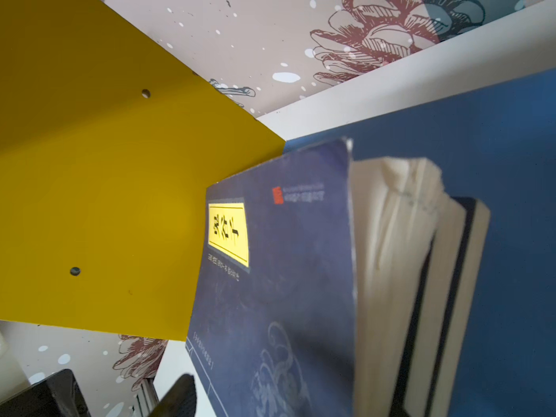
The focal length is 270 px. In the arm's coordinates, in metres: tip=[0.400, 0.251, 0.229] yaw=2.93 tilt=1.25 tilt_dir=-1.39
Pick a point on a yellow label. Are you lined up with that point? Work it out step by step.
Yellow label: at (227, 230)
Spot straight below the gripper: (286, 387)
Gap right in the image ≈ -0.046 m
Gap up in the image ≈ 0.087 m
Image right, in the arm's axes = (cos(yaw), sin(yaw)) = (cos(2.93), sin(2.93)) = (-0.978, 0.210)
Image up, in the arm's axes = (-sin(yaw), cos(yaw)) = (-0.210, -0.978)
Move = gap right * image right + gap up * image up = -0.046 * (-0.978, 0.210) + 0.087 * (-0.210, -0.978) = (0.027, -0.095) m
Goal = tip + move = (0.400, 0.251) + (0.027, -0.095) = (0.427, 0.156) m
Distance to move = sqrt(0.027^2 + (-0.095)^2) = 0.099 m
Lined up (within 0.02 m)? 0.099 >= 0.02, so no
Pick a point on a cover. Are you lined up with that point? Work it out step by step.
Cover: at (272, 328)
Spot straight below the gripper: (286, 387)
Gap right in the image ≈ -0.005 m
Gap up in the image ≈ 0.020 m
Image right, in the arm's axes = (cos(yaw), sin(yaw)) = (cos(2.93), sin(2.93)) = (-0.978, 0.210)
Image up, in the arm's axes = (-sin(yaw), cos(yaw)) = (-0.210, -0.978)
Move = gap right * image right + gap up * image up = -0.005 * (-0.978, 0.210) + 0.020 * (-0.210, -0.978) = (0.001, -0.021) m
Goal = tip + move = (0.400, 0.251) + (0.001, -0.021) = (0.401, 0.230) m
Distance to move = sqrt(0.001^2 + (-0.021)^2) = 0.021 m
Lined up (within 0.02 m)? 0.021 >= 0.02, so no
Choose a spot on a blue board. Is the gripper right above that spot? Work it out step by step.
Blue board: at (544, 144)
Spot straight below the gripper: (286, 387)
Gap right in the image ≈ 0.102 m
Gap up in the image ≈ 0.079 m
Image right, in the arm's axes = (cos(yaw), sin(yaw)) = (cos(2.93), sin(2.93)) = (-0.978, 0.210)
Image up, in the arm's axes = (-sin(yaw), cos(yaw)) = (-0.210, -0.978)
Move = gap right * image right + gap up * image up = 0.102 * (-0.978, 0.210) + 0.079 * (-0.210, -0.978) = (-0.116, -0.056) m
Goal = tip + move = (0.400, 0.251) + (-0.116, -0.056) = (0.284, 0.195) m
Distance to move = sqrt((-0.116)^2 + (-0.056)^2) = 0.129 m
Lined up (within 0.02 m)? 0.129 >= 0.02, so no
